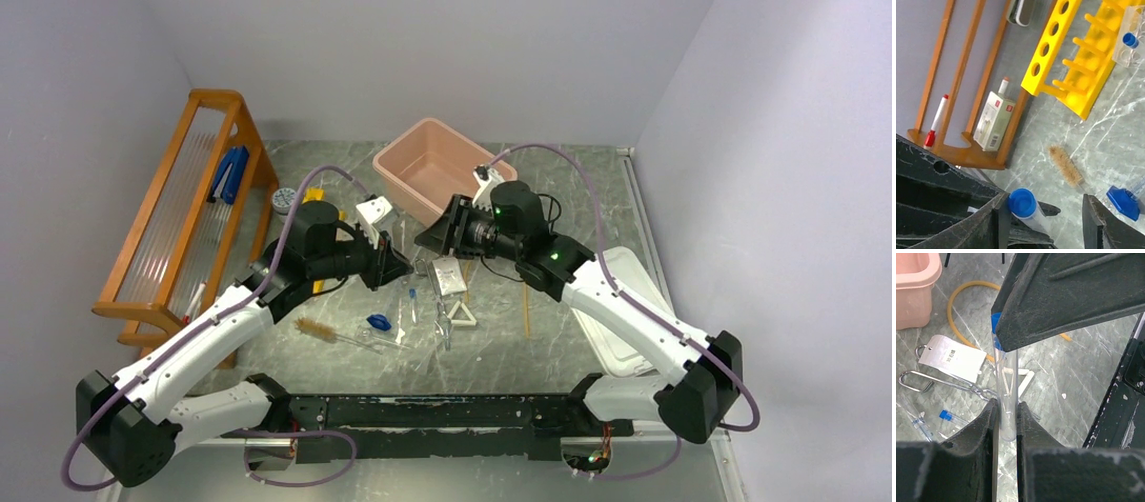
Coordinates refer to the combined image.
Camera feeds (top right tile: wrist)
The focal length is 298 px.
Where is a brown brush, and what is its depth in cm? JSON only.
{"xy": [1066, 165], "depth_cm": 49.2}
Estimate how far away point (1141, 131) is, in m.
0.414
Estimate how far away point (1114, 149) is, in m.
0.443
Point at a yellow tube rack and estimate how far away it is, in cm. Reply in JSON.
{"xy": [1071, 62], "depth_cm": 42.6}
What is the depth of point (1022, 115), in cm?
61.9
